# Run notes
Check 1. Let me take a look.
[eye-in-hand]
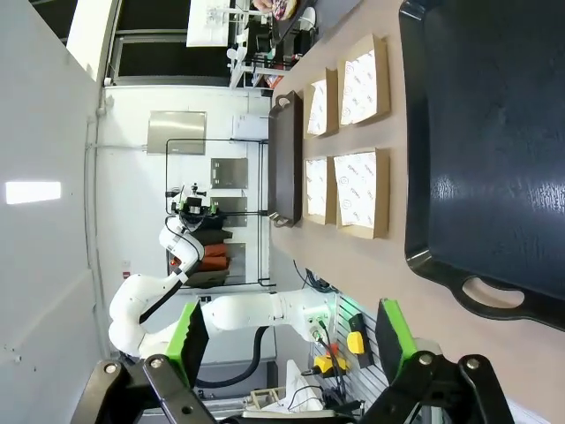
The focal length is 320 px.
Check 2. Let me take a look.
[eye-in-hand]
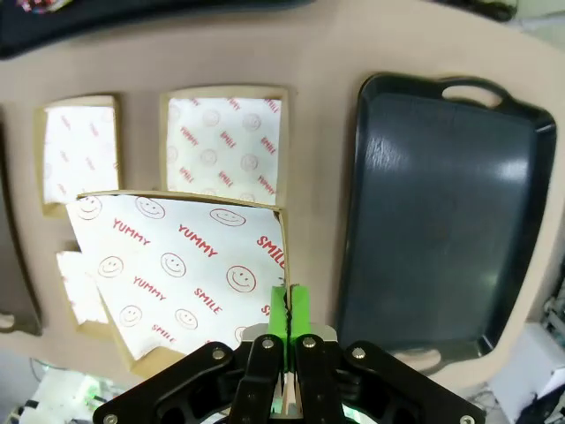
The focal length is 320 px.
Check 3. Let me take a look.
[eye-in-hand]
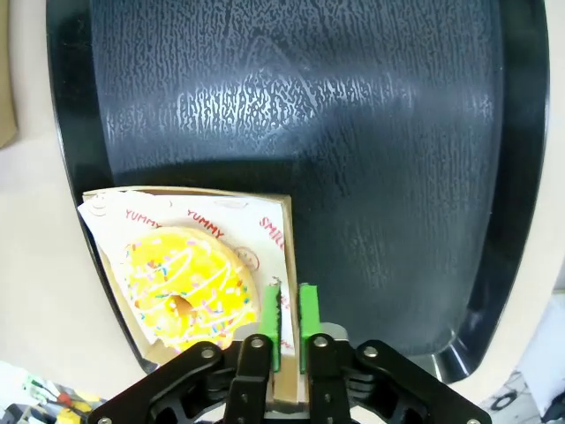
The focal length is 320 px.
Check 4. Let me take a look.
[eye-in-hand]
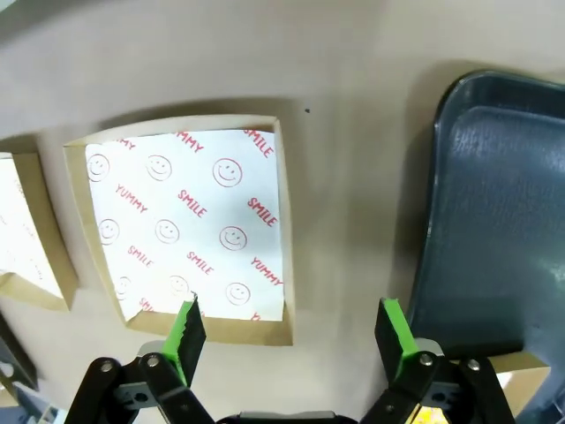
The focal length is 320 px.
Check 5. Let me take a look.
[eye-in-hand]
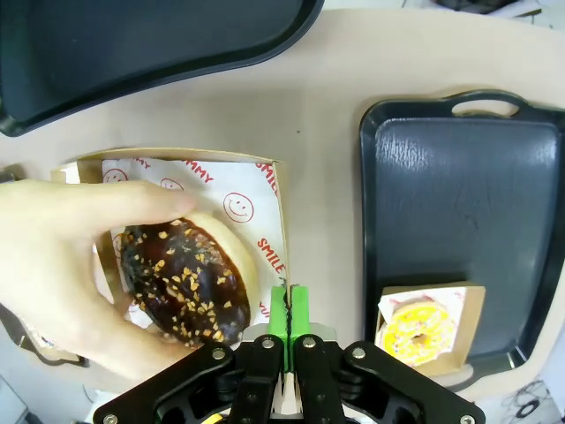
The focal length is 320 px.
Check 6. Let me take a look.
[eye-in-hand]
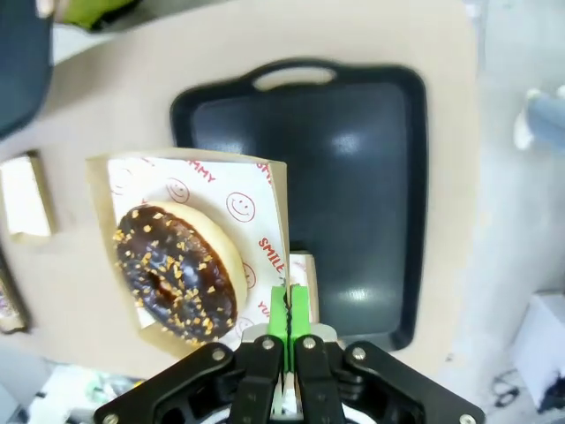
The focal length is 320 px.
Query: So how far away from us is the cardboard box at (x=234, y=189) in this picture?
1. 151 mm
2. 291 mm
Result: 1
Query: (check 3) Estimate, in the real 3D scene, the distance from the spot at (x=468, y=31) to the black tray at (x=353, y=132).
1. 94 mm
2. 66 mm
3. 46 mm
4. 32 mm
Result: 1
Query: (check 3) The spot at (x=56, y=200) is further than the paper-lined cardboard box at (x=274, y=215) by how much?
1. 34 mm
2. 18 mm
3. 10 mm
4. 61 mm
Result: 4
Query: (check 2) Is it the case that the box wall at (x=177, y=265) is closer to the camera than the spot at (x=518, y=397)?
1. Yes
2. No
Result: 1
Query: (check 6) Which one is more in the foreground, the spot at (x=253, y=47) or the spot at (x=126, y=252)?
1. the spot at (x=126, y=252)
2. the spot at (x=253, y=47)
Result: 1
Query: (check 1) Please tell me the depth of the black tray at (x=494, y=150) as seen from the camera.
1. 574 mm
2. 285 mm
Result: 2
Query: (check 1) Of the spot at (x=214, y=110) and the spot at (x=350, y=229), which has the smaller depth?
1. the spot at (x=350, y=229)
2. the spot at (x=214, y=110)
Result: 1
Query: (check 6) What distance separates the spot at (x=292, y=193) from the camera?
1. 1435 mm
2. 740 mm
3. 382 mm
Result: 3
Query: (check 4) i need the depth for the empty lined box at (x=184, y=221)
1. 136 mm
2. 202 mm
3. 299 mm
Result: 2
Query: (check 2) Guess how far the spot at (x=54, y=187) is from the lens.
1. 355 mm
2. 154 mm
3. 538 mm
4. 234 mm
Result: 1
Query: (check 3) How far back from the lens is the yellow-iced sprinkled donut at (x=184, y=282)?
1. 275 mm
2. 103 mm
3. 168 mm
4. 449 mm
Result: 3
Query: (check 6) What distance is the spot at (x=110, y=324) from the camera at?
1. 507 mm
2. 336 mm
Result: 1
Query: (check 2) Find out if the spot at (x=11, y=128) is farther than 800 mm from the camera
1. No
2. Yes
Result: 1
